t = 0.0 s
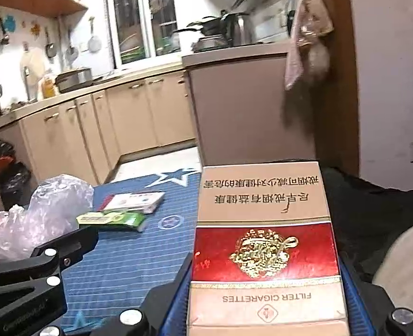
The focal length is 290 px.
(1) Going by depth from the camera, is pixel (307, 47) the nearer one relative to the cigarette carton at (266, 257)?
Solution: Nope.
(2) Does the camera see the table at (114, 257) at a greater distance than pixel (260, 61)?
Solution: Nope.
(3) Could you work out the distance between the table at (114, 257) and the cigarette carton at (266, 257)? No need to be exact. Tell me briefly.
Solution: 348 millimeters
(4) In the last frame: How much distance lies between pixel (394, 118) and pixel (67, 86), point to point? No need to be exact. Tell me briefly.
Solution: Estimated: 2455 millimeters.
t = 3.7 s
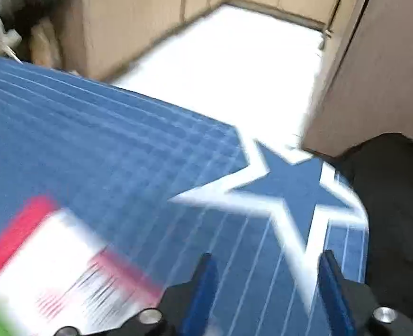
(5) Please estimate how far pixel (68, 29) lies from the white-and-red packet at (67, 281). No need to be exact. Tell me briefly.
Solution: Best guess: 975 millimeters.
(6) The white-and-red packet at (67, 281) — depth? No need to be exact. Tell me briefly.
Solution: Maybe 116 millimeters.
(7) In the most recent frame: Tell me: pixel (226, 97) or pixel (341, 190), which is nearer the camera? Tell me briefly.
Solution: The closer one is pixel (341, 190).
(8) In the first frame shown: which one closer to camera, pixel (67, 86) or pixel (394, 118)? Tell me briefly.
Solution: It looks like pixel (394, 118) is nearer.
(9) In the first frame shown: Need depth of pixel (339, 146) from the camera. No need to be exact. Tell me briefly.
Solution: Approximately 1038 millimeters.
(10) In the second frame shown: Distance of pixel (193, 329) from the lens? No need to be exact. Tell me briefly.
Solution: Its depth is about 79 millimeters.
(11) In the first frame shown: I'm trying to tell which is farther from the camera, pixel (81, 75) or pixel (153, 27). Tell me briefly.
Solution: pixel (153, 27)
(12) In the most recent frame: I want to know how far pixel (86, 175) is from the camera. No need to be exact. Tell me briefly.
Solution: 179 millimeters.
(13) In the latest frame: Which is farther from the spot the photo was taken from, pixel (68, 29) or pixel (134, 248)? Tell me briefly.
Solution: Pixel (68, 29) is more distant.
